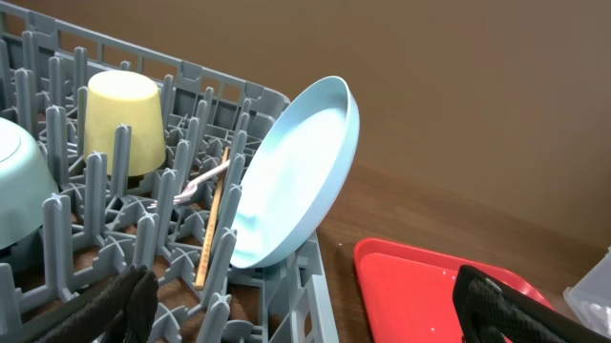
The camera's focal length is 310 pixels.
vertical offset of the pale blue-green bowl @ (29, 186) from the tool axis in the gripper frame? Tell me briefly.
Move the gripper 0.9 inches down.
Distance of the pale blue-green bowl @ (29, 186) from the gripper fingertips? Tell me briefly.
Close to 8.1 inches.
